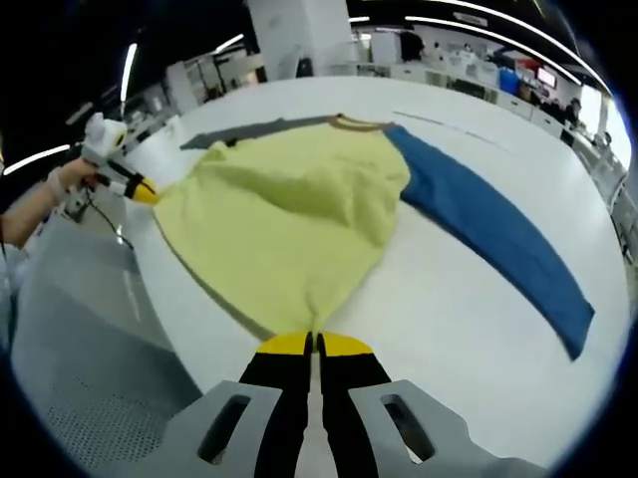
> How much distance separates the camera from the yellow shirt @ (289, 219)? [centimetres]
19.9
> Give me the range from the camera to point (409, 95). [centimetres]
52.8
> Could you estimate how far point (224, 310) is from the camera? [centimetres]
16.0
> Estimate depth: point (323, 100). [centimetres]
54.5
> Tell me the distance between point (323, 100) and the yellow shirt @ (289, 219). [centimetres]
53.7
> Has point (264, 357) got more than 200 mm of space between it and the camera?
no
